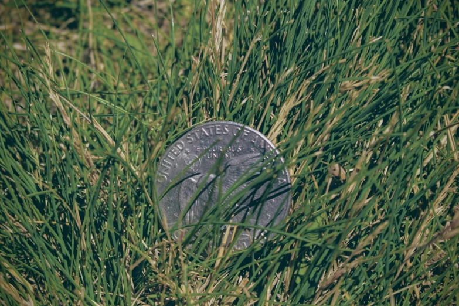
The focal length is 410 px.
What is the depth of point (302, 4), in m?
0.073
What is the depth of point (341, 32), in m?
0.074
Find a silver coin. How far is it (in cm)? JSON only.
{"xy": [223, 180], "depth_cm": 7.4}
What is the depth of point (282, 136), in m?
0.075
